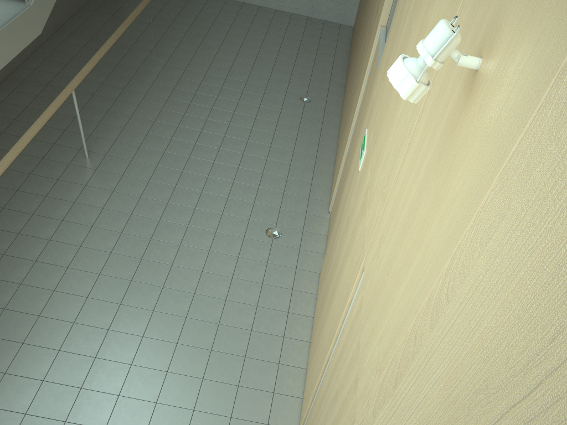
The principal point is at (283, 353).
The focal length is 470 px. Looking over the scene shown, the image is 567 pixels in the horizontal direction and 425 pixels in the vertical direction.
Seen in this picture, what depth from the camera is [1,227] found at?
491cm

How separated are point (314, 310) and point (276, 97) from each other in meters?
4.28

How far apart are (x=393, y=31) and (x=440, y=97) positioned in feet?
6.51

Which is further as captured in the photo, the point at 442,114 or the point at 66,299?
the point at 66,299

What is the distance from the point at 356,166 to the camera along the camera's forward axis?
3610 mm

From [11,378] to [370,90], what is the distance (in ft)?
12.8

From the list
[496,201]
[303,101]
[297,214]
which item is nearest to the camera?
[496,201]

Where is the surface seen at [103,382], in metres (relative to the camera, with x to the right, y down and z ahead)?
(-1.55, 0.25, 4.05)

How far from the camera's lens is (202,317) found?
181 inches

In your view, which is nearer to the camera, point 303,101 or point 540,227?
point 540,227

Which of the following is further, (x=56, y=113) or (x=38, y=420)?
(x=56, y=113)

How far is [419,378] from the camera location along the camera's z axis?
1.18 meters

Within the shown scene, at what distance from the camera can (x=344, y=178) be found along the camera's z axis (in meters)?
4.83

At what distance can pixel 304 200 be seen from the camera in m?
5.89

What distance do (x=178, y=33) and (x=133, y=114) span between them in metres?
2.73

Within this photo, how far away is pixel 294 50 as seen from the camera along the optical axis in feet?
27.2

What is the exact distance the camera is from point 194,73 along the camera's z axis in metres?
7.32

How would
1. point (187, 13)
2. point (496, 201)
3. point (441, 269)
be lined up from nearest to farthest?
point (496, 201) → point (441, 269) → point (187, 13)

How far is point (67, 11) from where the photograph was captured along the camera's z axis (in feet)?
25.2

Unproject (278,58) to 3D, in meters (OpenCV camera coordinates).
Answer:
(-0.08, -5.04, 8.03)

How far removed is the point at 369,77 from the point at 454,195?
12.5 ft

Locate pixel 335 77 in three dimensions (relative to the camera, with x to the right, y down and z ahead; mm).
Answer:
(881, -4639, 7918)

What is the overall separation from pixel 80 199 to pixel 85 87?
2.49 metres
